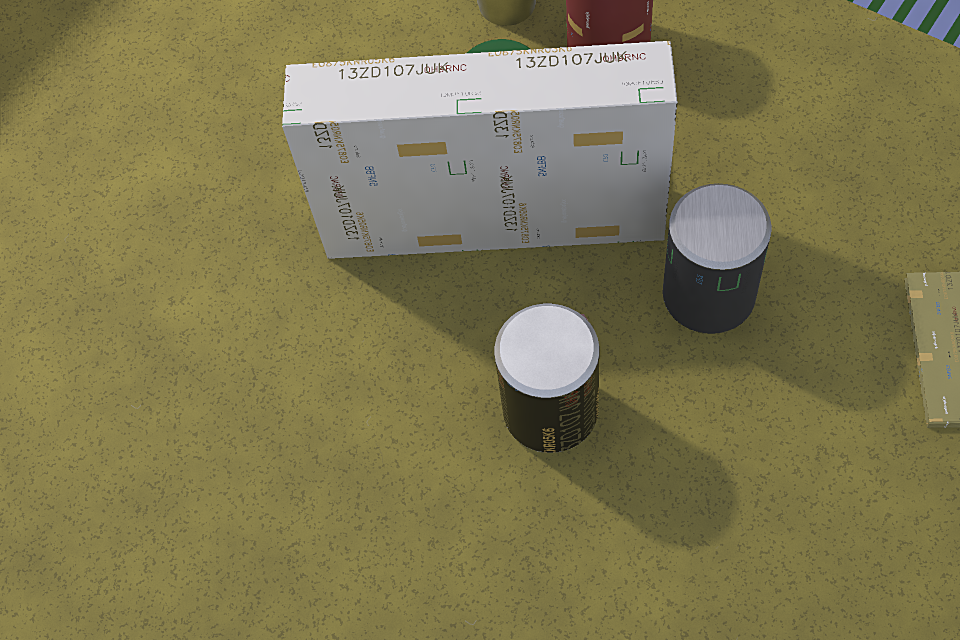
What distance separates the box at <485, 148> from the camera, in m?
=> 0.973m
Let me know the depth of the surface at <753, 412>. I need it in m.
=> 1.017m
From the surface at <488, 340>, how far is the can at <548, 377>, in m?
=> 0.148m
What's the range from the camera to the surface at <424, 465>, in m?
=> 1.016m
